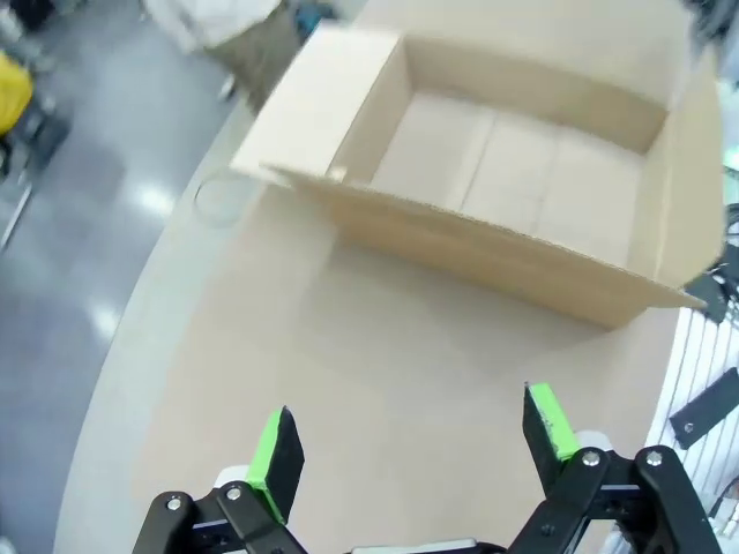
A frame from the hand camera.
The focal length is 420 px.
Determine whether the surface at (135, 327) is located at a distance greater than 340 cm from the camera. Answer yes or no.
no
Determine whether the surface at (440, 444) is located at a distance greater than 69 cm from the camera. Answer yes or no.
no
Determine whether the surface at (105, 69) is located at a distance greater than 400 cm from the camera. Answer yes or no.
no
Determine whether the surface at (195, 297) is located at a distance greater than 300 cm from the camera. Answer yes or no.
no
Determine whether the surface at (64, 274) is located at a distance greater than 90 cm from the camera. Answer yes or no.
yes
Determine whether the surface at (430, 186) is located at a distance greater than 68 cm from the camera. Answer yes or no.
no
